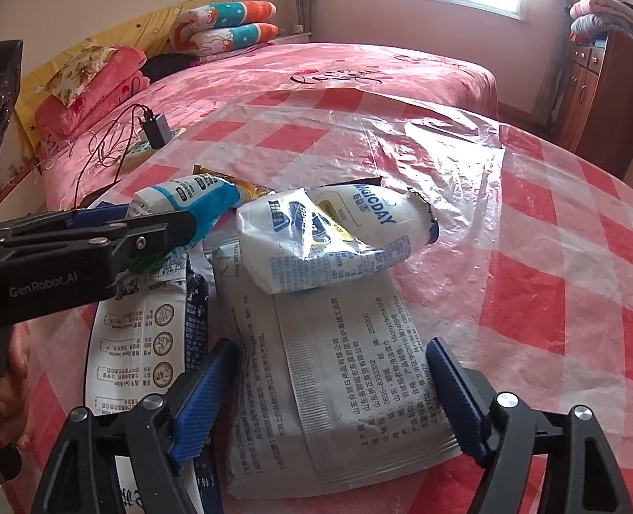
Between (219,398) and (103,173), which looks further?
(103,173)

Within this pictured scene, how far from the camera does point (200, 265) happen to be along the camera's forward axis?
16.9cm

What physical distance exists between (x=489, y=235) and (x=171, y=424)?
19.1 centimetres

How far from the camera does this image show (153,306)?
0.119 meters

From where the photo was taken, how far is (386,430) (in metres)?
0.087

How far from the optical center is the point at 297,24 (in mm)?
2169

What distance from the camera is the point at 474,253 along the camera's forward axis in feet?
0.506

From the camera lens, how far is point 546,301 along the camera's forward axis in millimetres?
125

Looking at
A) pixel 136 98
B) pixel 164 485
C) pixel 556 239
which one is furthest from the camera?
pixel 136 98

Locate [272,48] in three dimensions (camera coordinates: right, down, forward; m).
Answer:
(-0.314, -1.387, 1.544)

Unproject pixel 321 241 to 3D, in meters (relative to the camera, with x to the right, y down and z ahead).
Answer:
(0.002, -0.006, 0.115)

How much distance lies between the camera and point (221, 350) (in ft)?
0.325

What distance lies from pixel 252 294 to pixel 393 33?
271.8cm

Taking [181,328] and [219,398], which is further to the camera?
[181,328]

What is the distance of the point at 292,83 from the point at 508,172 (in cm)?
71.1

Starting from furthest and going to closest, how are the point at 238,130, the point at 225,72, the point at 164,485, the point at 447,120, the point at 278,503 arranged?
1. the point at 225,72
2. the point at 238,130
3. the point at 447,120
4. the point at 278,503
5. the point at 164,485

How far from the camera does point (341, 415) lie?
0.089m

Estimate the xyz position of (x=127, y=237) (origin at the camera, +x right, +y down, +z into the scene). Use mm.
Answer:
(-81, -9, 105)

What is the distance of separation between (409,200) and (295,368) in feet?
0.303

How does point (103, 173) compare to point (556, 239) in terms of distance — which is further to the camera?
point (103, 173)

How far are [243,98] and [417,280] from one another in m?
0.398

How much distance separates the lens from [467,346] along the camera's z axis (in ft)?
0.388

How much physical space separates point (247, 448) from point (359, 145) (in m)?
0.245
